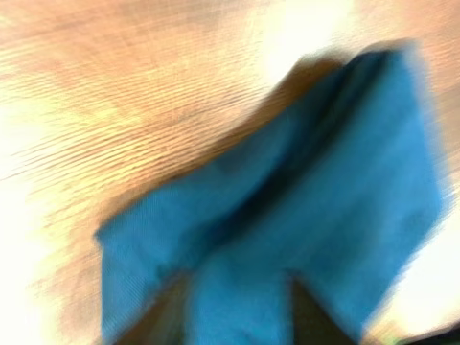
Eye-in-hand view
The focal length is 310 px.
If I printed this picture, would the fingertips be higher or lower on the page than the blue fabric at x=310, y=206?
lower
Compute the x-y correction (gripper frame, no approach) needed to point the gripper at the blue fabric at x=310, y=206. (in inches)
1.8 in right, 1.5 in down
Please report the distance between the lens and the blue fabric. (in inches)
8.0 in
